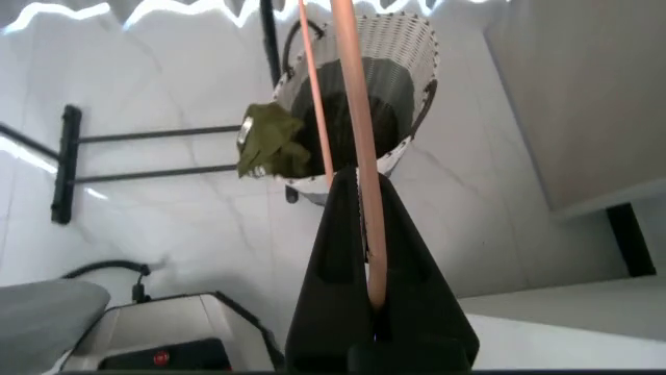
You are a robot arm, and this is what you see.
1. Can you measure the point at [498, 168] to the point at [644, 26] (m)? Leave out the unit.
0.526
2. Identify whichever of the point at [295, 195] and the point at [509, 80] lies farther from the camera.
point at [509, 80]
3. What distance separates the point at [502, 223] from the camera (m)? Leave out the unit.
1.135
